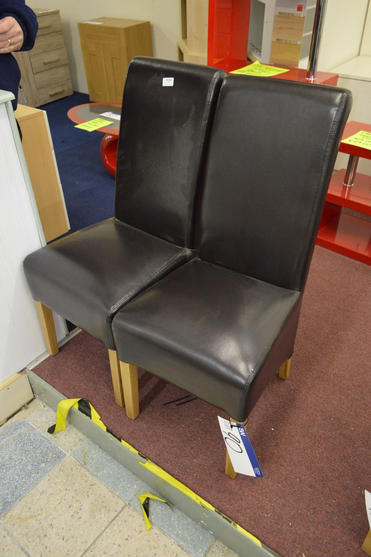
The actual length of the white paper tag @ (240, 449) is close to 19 cm.
At its longest, the leather chair backrest @ (270, 175) measures roughly 57 cm.
In the real world, the longest dimension of the brown leather chair @ (243, 248) is about 111 cm.
In camera coordinates, the leather chair backrest @ (270, 175) has a depth of 175 cm.
The nearer to the camera, of the brown leather chair @ (243, 248) and the white paper tag @ (240, 449), is the white paper tag.
